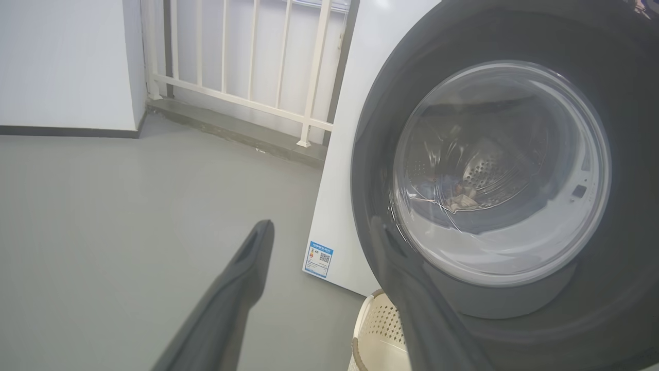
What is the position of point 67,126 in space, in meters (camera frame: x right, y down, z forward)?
(-1.184, -0.237, 1.077)

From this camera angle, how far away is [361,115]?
47.0cm

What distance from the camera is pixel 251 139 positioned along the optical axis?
52.69 inches

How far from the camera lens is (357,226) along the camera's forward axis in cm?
56.2

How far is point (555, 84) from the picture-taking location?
386 mm

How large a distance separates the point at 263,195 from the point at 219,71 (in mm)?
767

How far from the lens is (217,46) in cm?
125.7

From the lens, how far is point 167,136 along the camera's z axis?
134.0 centimetres

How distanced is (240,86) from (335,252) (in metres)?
1.054

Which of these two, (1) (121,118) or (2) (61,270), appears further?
(1) (121,118)

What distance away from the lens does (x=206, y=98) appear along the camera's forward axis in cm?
144.7

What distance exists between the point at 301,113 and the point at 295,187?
0.408 metres

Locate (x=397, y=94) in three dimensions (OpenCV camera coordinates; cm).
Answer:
(12.1, -14.9, 44.2)

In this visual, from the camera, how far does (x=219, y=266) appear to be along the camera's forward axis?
0.665 m

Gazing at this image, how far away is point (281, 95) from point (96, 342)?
1.116m

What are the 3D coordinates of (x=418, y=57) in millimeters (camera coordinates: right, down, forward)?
(147, -199, 409)

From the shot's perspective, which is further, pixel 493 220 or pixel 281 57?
pixel 281 57

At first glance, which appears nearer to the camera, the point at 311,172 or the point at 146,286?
the point at 146,286

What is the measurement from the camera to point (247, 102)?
1305mm

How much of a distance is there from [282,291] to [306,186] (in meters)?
0.554

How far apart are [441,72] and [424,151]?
0.151 m

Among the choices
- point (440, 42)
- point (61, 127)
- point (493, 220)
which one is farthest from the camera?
point (61, 127)

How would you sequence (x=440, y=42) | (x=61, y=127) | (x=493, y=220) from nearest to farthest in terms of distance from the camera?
(x=440, y=42) < (x=493, y=220) < (x=61, y=127)
